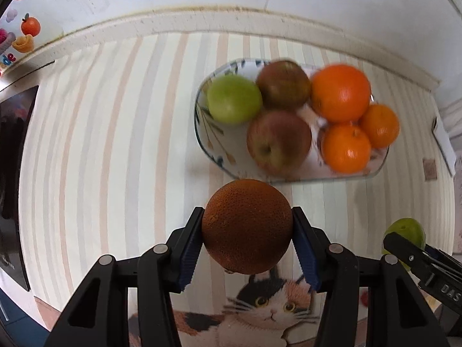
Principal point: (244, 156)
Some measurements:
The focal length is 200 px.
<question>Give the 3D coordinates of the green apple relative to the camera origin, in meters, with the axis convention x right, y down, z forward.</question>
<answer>(-0.011, -0.056, 0.179)</answer>
